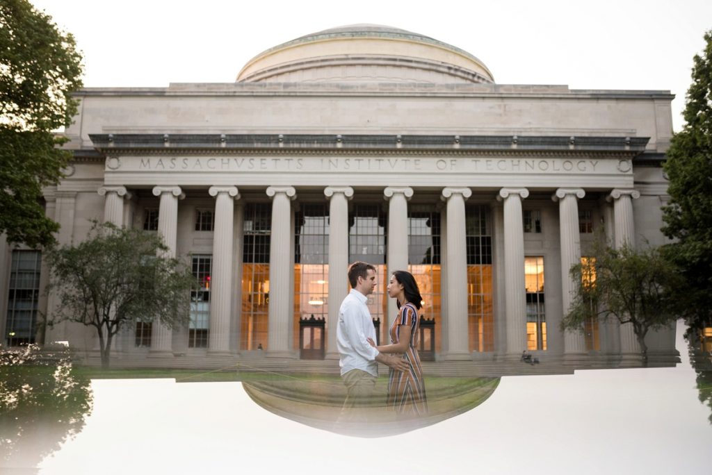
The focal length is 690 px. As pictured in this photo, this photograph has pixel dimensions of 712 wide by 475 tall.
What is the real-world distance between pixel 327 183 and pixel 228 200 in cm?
696

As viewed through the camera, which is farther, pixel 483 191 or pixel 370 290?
pixel 483 191

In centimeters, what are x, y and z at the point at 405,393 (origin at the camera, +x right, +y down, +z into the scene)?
(54, 171, 752)

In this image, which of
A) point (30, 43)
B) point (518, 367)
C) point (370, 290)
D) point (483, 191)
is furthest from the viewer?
point (483, 191)

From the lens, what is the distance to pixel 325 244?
2021 inches

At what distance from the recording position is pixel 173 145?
47469 millimetres

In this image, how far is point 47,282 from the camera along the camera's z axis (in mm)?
48375

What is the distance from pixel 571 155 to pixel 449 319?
14.3 m

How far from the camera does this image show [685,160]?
114ft

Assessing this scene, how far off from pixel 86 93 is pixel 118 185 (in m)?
9.27

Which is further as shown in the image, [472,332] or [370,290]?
[472,332]

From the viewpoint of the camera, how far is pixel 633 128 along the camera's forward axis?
51.3 metres

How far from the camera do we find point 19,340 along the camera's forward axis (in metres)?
48.9

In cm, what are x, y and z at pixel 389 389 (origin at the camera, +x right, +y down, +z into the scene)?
(36, 168, 758)

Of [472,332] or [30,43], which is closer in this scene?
[30,43]

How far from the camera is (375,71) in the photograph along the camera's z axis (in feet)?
206

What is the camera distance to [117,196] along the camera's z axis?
47656 mm

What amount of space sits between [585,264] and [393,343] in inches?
1439

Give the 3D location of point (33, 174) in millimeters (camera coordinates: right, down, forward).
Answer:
(-15422, -3005, 32844)

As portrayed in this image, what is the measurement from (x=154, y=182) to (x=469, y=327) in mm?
24733

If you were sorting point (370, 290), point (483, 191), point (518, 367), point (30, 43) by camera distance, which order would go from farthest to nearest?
point (483, 191) → point (518, 367) → point (30, 43) → point (370, 290)

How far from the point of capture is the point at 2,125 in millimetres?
30453

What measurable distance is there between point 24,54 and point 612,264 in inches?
1217
